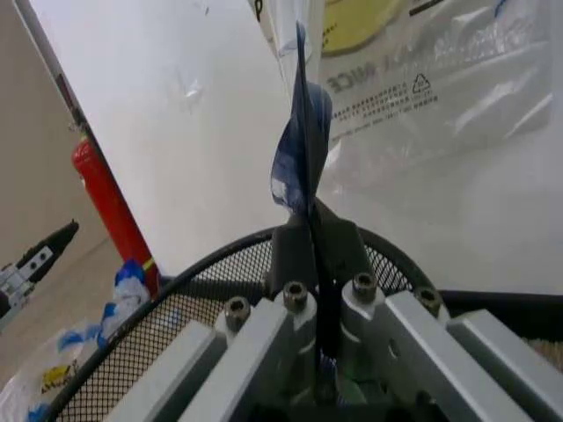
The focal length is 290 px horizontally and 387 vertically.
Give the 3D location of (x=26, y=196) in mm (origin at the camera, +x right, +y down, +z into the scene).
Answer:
(-1498, -74, 1680)

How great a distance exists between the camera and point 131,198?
832 mm

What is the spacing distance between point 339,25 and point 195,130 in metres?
0.341

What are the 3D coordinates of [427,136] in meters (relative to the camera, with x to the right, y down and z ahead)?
(0.178, -0.069, 0.340)

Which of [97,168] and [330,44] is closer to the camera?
[330,44]

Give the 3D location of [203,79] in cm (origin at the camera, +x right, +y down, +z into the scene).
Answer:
(-13.2, -17.6, 50.0)

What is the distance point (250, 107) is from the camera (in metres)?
0.468

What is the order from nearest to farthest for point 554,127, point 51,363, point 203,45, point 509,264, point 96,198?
1. point 554,127
2. point 509,264
3. point 203,45
4. point 51,363
5. point 96,198

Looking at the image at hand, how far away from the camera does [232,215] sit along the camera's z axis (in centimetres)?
60.0

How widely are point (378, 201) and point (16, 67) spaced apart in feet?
6.945

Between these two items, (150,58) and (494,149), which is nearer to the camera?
(494,149)

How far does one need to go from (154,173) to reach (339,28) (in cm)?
54.7

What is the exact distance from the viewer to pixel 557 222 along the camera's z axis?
0.305 meters

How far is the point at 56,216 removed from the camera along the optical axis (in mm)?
1795

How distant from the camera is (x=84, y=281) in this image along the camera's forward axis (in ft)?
5.190

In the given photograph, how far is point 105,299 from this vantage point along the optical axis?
4.333 feet

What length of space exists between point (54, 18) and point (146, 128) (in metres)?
0.306

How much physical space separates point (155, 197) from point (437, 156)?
25.96 inches

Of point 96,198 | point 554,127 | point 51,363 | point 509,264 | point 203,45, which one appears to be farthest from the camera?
point 96,198

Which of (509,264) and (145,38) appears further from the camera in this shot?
(145,38)

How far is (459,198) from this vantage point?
34.8 centimetres

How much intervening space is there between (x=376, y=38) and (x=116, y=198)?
831mm

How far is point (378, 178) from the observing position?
1.287 feet
